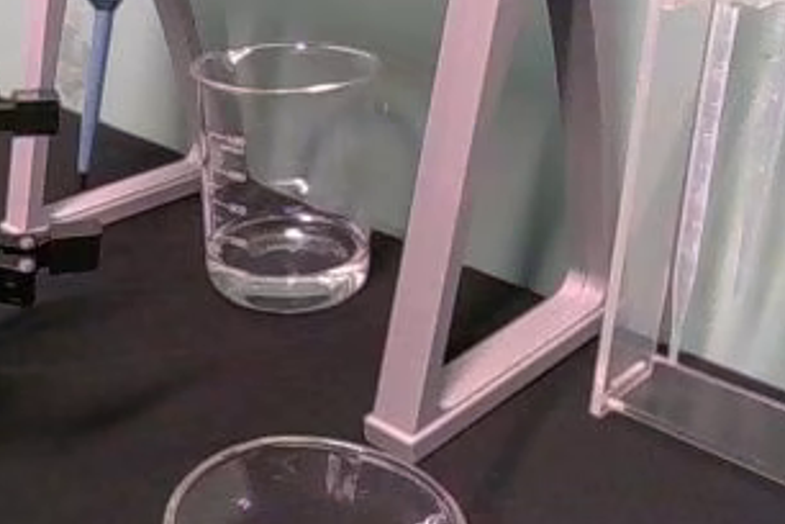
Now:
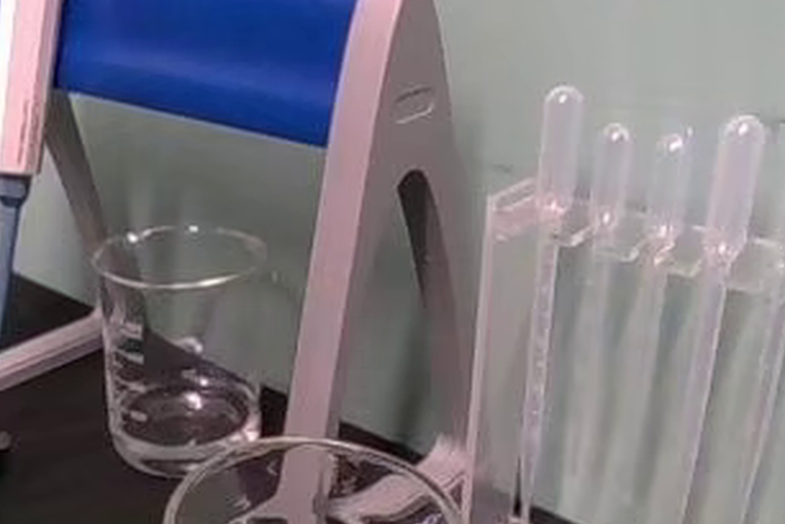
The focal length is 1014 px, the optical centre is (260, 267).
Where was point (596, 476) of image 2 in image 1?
[761, 301]
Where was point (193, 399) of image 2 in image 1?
[296, 235]
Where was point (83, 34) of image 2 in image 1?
out of view
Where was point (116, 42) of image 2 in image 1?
out of view
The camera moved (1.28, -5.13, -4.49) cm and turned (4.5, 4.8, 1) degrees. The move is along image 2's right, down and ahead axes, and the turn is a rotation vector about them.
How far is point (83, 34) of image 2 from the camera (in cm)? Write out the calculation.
In image 1: out of view, so can't triangulate
Estimated depth: about 50.6 cm
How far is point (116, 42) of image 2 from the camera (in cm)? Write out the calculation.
In image 1: out of view, so can't triangulate
Estimated depth: about 49.2 cm
